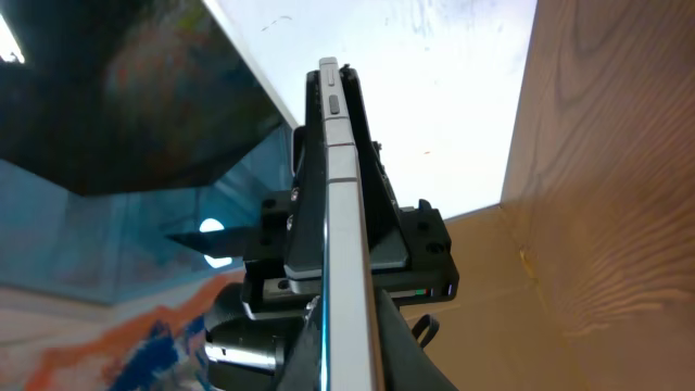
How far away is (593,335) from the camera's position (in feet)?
1.952

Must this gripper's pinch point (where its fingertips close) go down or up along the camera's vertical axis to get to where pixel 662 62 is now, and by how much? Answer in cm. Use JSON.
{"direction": "up", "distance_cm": 13.9}

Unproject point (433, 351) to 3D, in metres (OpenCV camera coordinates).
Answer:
(0.213, 0.375, 0.837)

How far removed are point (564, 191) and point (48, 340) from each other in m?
1.429

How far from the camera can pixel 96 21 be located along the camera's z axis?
654 millimetres

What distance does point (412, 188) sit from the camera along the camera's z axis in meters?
0.781

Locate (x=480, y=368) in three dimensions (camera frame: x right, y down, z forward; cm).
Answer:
(30.8, 39.5, 79.0)

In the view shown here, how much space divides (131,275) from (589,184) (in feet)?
4.326

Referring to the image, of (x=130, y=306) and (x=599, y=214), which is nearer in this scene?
(x=599, y=214)

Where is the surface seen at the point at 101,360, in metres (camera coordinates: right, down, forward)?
(-0.760, 0.520, 1.093)

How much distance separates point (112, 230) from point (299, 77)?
3.555 feet

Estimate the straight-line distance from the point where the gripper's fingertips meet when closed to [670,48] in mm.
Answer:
334

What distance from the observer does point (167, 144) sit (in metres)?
0.992

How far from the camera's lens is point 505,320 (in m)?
0.819

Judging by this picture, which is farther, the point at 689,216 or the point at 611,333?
the point at 611,333

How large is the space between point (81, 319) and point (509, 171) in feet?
4.395

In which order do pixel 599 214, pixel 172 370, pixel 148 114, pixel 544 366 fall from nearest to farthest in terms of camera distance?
1. pixel 599 214
2. pixel 544 366
3. pixel 148 114
4. pixel 172 370

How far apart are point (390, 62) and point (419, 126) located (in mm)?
155

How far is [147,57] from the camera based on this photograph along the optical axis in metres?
0.739

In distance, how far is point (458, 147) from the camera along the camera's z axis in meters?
0.663

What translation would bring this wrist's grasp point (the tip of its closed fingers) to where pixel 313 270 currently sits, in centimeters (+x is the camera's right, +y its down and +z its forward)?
(-1.2, -0.6, 3.9)

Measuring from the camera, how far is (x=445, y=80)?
0.511 metres

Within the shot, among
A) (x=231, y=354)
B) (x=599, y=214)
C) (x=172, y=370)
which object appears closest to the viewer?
(x=231, y=354)

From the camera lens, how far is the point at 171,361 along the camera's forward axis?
3.334 ft

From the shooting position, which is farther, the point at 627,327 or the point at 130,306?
the point at 130,306

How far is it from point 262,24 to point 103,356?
3.906 ft

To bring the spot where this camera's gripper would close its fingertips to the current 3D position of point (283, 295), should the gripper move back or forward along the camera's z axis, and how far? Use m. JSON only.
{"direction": "forward", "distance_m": 0.059}
